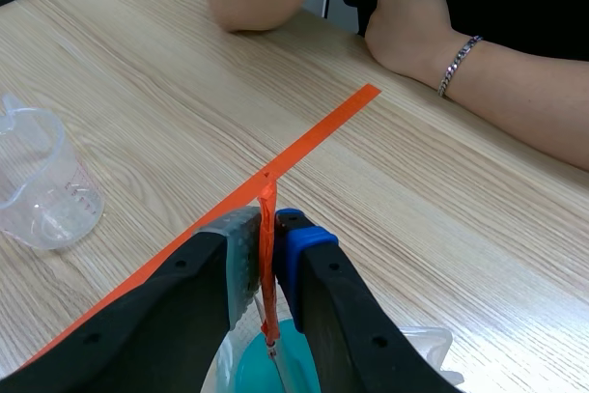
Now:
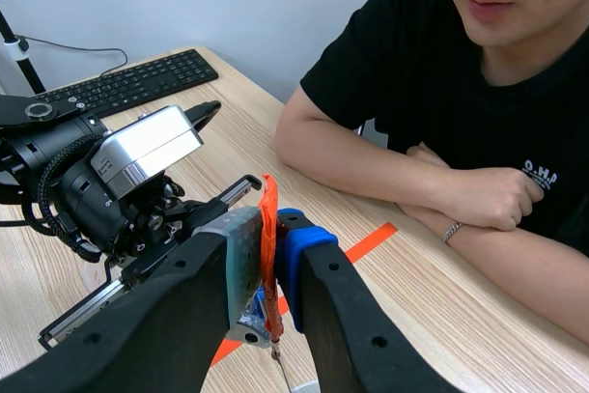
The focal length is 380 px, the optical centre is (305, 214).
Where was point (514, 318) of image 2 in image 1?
[543, 174]
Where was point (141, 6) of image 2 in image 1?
out of view
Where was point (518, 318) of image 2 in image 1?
[547, 174]
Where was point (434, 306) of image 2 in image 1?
[439, 174]
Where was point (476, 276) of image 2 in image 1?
[488, 132]
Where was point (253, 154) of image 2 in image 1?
[186, 28]
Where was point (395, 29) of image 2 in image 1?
out of view
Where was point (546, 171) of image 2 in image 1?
out of view
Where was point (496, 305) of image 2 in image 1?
[518, 162]
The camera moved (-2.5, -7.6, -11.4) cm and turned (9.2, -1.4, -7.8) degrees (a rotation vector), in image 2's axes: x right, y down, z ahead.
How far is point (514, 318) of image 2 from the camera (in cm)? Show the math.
In image 1: (543, 174)
Lens distortion: small
With the camera's turn undone = (543, 174) rotated by (-9.2, 1.4, 7.8) degrees = (556, 269)
Parallax in y = 269 - 318 = -49 px
Pixels from centre = 269 - 214 = 55 px
Depth = (focal length × move down - pixels from centre × move ahead) / parallax = (380 × (-7.6) - 55 × (-11.4)) / (-49) = (-2888 - (-627)) / (-49) = -2261 / (-49) = 46.1 cm
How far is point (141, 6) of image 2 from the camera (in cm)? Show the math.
In image 1: out of view, so can't triangulate
Depth by eye ≈ 82.2 cm
